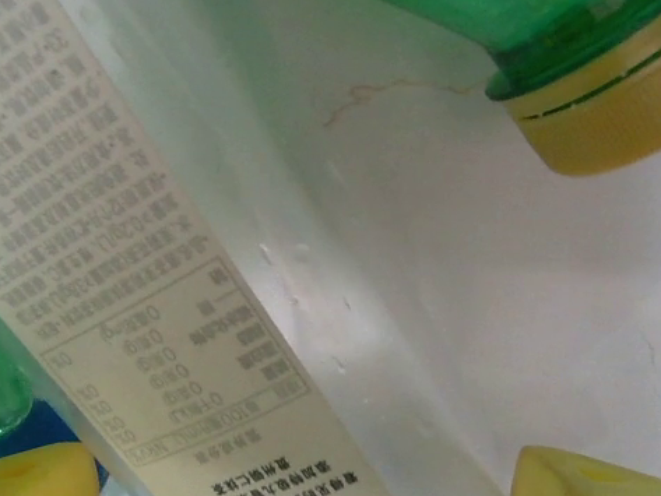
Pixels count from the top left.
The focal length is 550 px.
cream label pixel:
133,289
